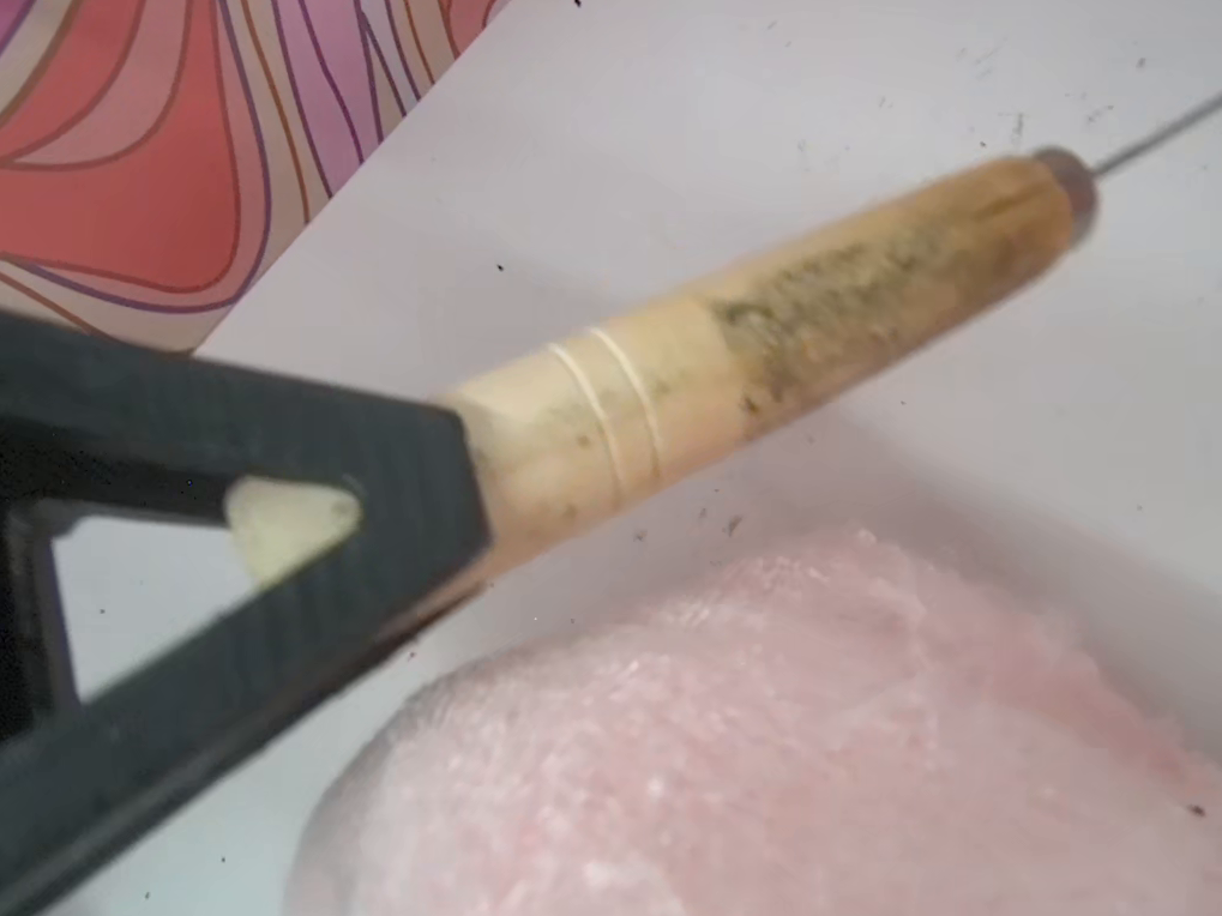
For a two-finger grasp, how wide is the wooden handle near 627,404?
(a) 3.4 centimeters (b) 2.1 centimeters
b
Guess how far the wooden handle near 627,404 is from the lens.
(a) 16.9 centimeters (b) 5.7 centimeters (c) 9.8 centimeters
c
